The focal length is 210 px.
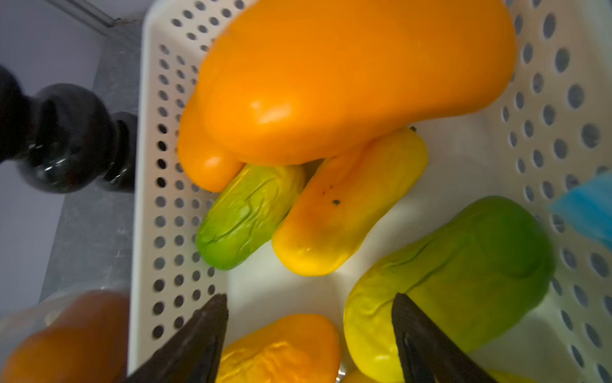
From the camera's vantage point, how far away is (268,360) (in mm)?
135

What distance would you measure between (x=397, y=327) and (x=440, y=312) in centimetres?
3.0

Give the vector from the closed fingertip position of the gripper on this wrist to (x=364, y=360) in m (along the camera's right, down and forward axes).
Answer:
(0.030, 0.036, 0.019)

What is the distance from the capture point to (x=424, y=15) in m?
0.079

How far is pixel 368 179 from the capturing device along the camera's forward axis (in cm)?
12.5

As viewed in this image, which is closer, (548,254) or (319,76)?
(319,76)

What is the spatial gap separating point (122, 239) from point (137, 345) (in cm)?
21.0

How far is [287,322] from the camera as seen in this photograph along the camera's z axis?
0.155 m

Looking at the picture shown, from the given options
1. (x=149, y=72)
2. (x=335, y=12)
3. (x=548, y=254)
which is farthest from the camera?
(x=149, y=72)

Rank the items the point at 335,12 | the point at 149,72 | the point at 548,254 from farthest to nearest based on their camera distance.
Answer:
the point at 149,72, the point at 548,254, the point at 335,12

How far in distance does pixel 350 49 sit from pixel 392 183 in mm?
73

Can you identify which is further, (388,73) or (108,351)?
(108,351)

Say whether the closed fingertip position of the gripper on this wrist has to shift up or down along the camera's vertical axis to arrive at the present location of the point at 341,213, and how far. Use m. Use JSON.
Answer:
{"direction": "up", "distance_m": 0.036}

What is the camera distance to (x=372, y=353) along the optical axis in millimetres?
112

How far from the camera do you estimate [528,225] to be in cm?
10.9

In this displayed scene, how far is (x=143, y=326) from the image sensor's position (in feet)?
0.474

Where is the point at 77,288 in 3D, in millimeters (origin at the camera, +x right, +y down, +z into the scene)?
(-352, 145, 328)

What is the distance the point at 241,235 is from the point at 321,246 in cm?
6.4

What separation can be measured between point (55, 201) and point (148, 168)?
0.401 metres

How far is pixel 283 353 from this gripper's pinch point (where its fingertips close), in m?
0.063

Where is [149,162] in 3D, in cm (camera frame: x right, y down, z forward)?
(-12.4, -1.8, 16.9)

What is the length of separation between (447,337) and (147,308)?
17.8 cm

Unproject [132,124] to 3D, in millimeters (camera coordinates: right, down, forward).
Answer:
(-200, -66, 245)

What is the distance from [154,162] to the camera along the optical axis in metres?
0.172

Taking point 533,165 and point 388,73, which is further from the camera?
point 533,165

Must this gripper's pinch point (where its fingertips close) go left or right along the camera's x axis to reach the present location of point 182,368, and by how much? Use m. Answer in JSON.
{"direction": "left", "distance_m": 0.038}

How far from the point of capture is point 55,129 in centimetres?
19.0
